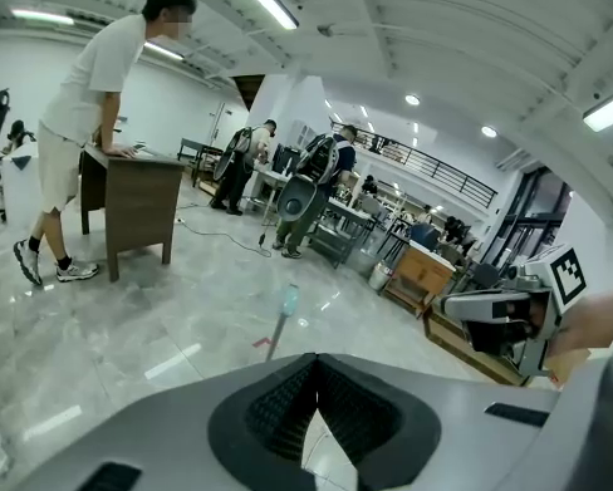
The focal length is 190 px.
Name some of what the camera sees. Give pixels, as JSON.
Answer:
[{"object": "dustpan", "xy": [283, 313]}]

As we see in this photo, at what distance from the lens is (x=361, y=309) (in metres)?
1.742

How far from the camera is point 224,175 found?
2573 millimetres

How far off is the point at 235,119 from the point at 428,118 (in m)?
5.974

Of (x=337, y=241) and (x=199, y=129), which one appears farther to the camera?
(x=199, y=129)

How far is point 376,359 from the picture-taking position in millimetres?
1179

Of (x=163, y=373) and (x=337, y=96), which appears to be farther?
(x=337, y=96)

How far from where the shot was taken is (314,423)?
65.6cm

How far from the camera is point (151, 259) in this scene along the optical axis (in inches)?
47.06

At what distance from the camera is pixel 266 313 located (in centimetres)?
123.3

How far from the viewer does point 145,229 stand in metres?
0.968

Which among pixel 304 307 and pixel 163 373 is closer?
pixel 163 373

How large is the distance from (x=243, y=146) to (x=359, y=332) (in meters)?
2.629

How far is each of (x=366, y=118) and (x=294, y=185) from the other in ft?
19.368

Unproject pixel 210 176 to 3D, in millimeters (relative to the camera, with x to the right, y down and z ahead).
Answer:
(-1938, -1418, 3541)

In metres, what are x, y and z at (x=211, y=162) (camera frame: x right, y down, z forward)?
(-1.891, -1.678, 3.461)

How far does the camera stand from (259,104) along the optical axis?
10.203 feet

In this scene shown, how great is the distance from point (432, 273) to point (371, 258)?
90.8 centimetres
